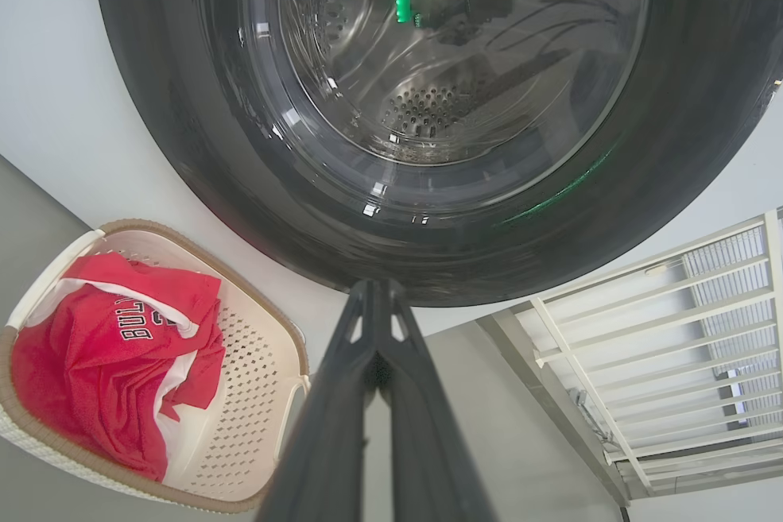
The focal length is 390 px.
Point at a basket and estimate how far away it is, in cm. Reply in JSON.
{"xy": [232, 433], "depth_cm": 51.7}
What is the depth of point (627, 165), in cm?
32.7
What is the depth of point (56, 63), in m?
0.375
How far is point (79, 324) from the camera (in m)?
0.368
